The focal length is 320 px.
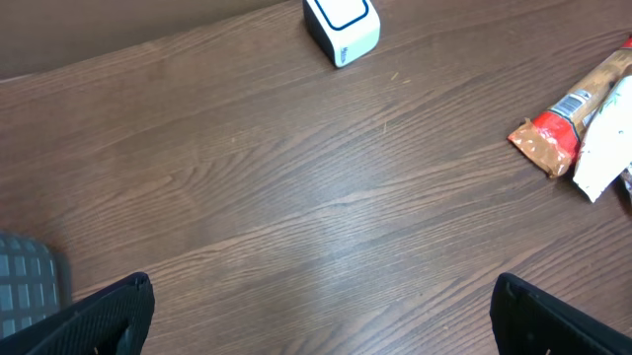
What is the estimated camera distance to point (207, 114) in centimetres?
52.5

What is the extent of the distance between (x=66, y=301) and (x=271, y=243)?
29.5cm

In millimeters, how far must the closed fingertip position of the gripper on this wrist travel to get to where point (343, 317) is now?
381

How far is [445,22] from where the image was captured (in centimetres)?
57.0

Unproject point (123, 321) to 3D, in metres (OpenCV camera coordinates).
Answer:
(-0.050, 0.037, 0.081)

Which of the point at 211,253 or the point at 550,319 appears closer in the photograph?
the point at 550,319

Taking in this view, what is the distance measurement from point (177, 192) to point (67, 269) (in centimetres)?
18.7

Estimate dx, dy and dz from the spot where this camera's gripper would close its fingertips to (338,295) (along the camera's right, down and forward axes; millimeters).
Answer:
(30, 130, 353)

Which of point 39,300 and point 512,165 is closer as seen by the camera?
point 39,300

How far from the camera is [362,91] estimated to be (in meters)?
0.534

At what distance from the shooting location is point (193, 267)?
0.459m

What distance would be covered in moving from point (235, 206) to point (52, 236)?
0.275m

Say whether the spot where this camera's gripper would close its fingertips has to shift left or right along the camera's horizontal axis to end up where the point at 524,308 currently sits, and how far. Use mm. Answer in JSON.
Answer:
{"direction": "right", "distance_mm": 49}

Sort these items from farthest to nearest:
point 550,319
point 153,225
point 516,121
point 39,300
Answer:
point 516,121 > point 153,225 > point 39,300 > point 550,319

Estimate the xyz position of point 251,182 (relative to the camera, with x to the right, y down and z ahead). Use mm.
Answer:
(-101, 7, 493)

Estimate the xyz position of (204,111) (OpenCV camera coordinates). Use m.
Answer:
(-0.185, -0.110, 0.526)

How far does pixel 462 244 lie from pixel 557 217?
0.152 metres

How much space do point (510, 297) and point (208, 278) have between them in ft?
1.445

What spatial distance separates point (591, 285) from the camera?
0.448 metres

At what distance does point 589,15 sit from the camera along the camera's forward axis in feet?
1.877

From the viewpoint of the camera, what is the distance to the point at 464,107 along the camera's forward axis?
52.4 cm

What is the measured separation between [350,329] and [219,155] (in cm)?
32.2

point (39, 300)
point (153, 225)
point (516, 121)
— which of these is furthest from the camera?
point (516, 121)

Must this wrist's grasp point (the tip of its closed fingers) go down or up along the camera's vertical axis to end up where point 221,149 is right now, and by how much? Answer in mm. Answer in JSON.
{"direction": "up", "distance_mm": 80}

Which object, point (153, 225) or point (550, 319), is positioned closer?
point (550, 319)

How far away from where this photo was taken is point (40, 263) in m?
0.404

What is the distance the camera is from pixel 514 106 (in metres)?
0.524
